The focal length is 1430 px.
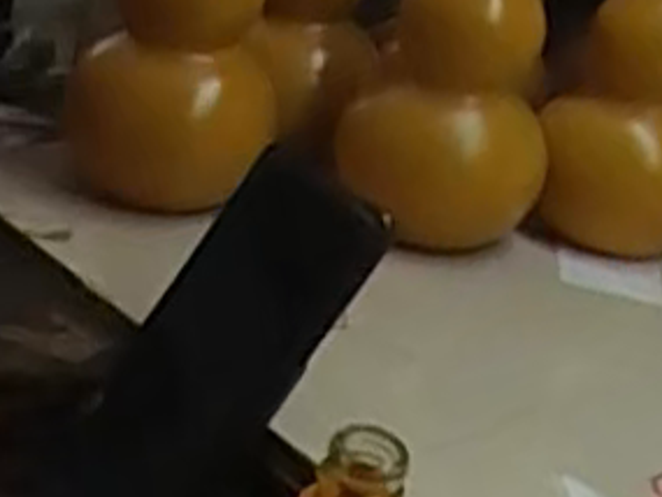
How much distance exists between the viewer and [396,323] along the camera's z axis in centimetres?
63.7

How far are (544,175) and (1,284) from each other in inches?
13.31

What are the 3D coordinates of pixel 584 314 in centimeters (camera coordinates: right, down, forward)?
(12.0, 3.1, 68.6)

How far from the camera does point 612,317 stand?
2.269ft

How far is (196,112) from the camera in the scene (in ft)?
2.258

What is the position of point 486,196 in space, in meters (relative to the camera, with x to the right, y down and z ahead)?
(0.078, -0.026, 0.724)

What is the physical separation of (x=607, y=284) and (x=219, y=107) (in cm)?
20.9

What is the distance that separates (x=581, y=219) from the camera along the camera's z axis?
0.706 meters

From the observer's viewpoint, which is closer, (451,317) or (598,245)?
(451,317)

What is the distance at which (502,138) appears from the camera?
27.83 inches

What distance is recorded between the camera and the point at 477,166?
2.328ft

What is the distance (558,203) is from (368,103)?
0.350ft

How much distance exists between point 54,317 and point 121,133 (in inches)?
6.82

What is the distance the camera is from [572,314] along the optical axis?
0.684 m

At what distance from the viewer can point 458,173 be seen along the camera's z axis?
0.711 m

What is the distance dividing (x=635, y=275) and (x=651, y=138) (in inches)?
2.69

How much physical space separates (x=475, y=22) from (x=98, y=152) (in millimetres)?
204

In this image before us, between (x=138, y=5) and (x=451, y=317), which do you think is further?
(x=138, y=5)

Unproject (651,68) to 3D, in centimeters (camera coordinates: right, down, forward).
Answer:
(15.8, -8.9, 72.0)

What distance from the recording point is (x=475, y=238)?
2.433 ft
